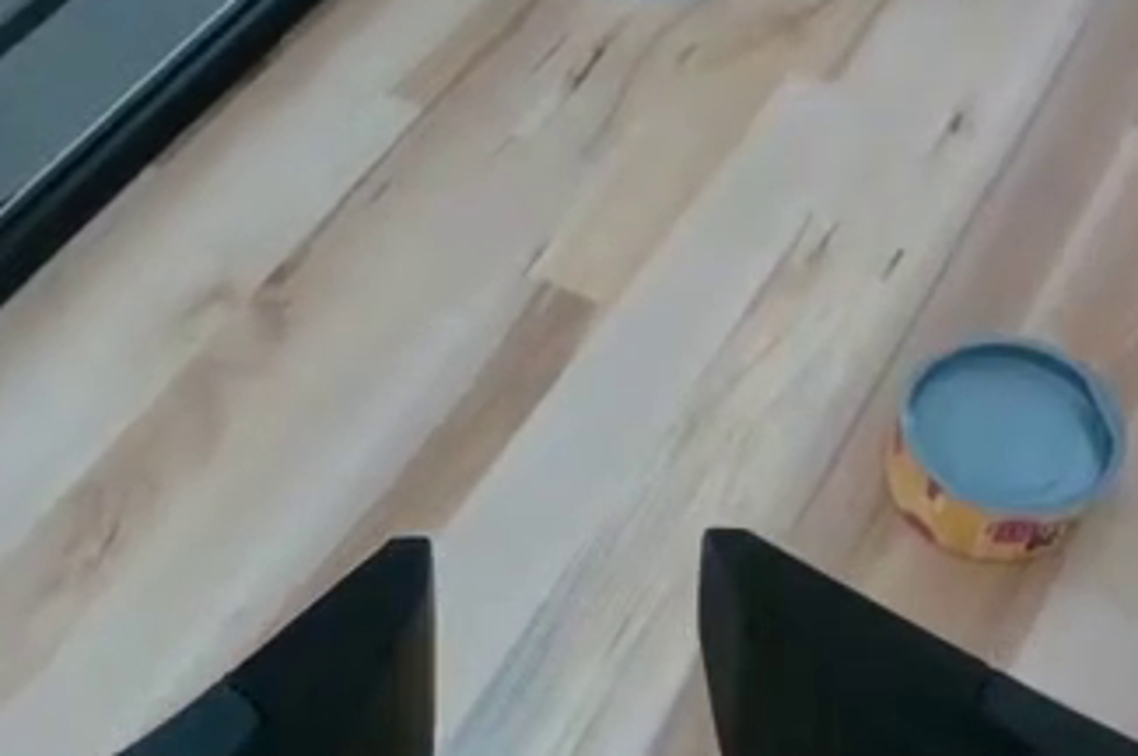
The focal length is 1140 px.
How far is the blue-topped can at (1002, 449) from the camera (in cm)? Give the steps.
Real size ≈ 7.0 cm
Opposite edges: (953, 548), (1050, 354)
Size in the image = √((1050 - 953)² + (548 - 354)²) = 217 px
Depth = focal length · real size / size in the image = 1140 · 7.0 / 217 = 36.8 cm
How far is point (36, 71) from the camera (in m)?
1.989
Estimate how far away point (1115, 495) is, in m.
0.362
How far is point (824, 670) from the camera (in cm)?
7.6
